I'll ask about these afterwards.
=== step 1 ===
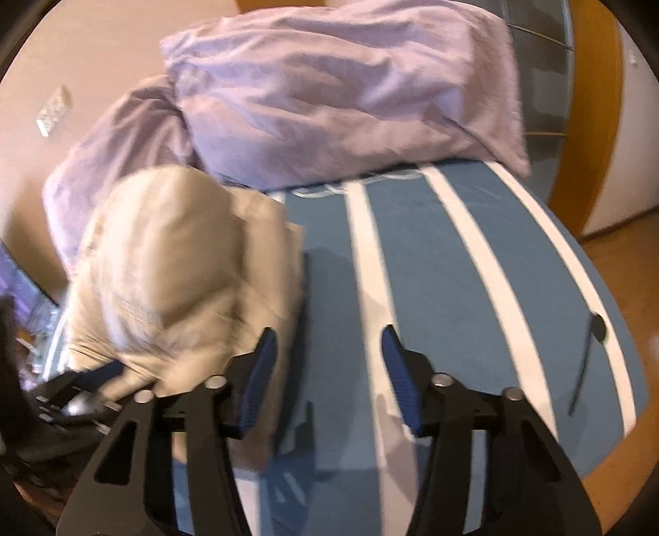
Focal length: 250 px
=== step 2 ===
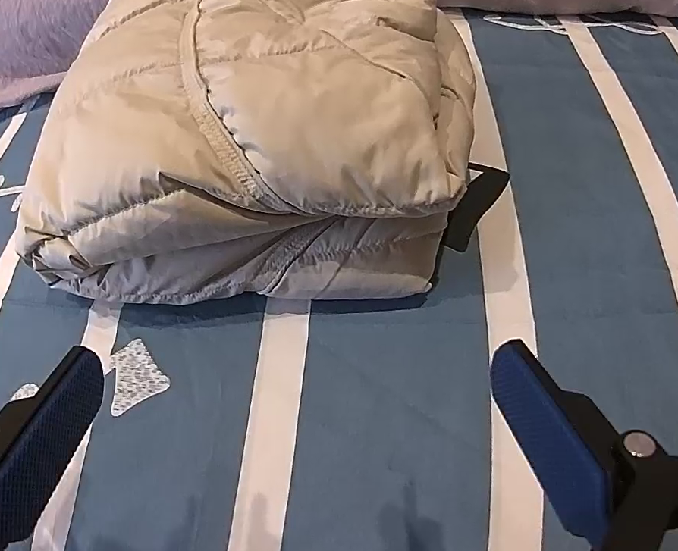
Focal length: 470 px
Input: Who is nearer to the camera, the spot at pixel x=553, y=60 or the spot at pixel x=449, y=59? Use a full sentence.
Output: Comparing how far the spot at pixel x=553, y=60 and the spot at pixel x=449, y=59 are from the camera, the nearer is the spot at pixel x=449, y=59.
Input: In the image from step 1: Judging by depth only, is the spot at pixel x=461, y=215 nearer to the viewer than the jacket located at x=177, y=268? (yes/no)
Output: no
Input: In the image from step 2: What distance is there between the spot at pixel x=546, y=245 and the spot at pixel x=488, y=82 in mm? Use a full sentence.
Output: The spot at pixel x=546, y=245 and the spot at pixel x=488, y=82 sit about 168mm from each other.
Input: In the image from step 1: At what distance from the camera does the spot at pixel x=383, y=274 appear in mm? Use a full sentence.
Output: The camera sees the spot at pixel x=383, y=274 at a depth of 269mm.
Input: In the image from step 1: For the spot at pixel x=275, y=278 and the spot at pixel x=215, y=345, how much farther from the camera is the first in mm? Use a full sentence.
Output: From the camera, the spot at pixel x=275, y=278 is more distant than the spot at pixel x=215, y=345 by 38mm.
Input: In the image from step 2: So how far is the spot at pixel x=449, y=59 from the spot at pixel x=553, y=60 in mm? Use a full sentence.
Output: As the crow flies, the spot at pixel x=449, y=59 to the spot at pixel x=553, y=60 is 161mm.
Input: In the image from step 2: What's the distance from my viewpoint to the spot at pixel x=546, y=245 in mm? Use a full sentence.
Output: The estimated depth of the spot at pixel x=546, y=245 from the camera is 276mm.
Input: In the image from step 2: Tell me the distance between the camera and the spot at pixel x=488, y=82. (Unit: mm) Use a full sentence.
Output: Relative to the camera, the spot at pixel x=488, y=82 sits at a depth of 361mm.
